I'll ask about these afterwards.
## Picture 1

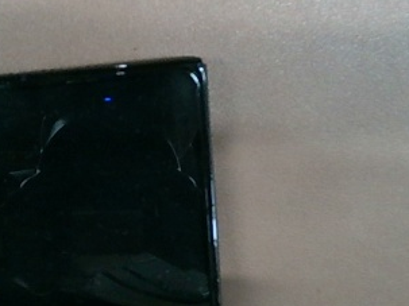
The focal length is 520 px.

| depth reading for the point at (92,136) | 13.9 cm. |
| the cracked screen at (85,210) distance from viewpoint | 14.4 cm. |
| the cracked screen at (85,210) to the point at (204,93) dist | 4.6 cm. |
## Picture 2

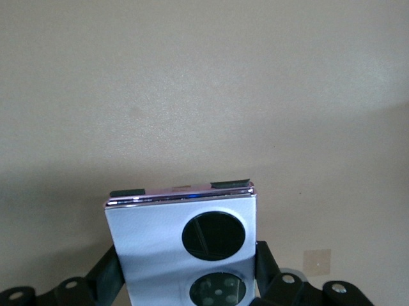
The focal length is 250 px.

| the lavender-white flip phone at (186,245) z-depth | 12.8 cm. |
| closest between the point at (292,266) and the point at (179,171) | The point at (179,171). |
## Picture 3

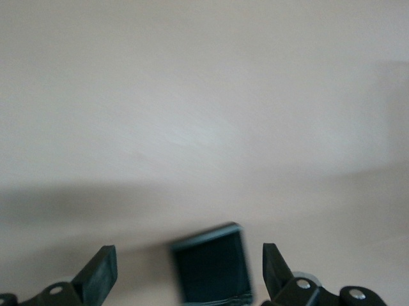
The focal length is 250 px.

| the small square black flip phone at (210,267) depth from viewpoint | 24.2 cm. |
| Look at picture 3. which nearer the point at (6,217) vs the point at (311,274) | The point at (6,217). |
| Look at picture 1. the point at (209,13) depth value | 14.1 cm. |
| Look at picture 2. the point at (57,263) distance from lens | 16.3 cm. |
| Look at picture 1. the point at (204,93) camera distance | 14.0 cm. |
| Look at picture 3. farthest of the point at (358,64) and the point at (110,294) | The point at (358,64). |
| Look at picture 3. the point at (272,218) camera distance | 27.1 cm. |
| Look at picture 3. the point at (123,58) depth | 23.0 cm. |
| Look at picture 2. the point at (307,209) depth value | 21.8 cm. |
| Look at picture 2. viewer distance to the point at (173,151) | 18.4 cm. |
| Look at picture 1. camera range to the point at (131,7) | 13.8 cm. |
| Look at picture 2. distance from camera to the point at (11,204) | 15.6 cm. |
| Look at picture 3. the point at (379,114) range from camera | 32.6 cm. |
